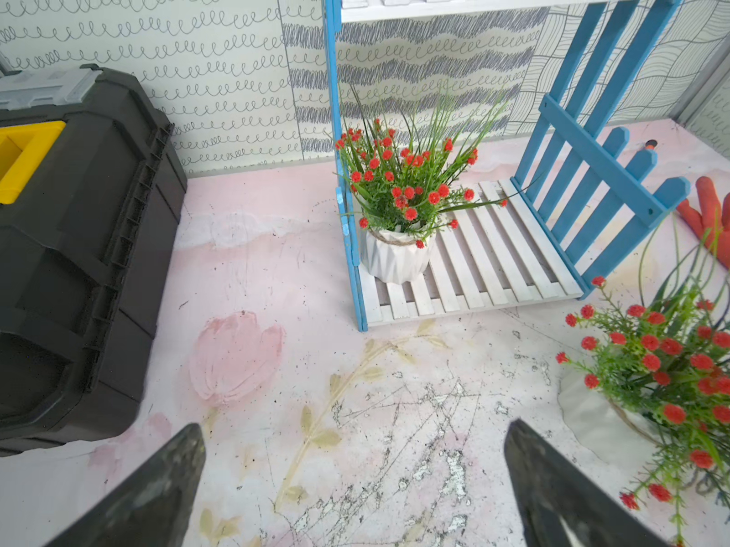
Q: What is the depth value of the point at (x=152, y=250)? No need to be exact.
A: 38 centimeters.
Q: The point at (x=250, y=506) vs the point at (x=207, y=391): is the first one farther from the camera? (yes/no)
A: No.
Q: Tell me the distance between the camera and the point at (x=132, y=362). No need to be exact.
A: 32 centimeters.
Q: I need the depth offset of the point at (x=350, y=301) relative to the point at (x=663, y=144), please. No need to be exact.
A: -19 centimeters.
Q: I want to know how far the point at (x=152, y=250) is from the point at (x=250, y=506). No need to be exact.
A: 30 centimeters.
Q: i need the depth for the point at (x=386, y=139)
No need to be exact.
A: 29 centimeters.
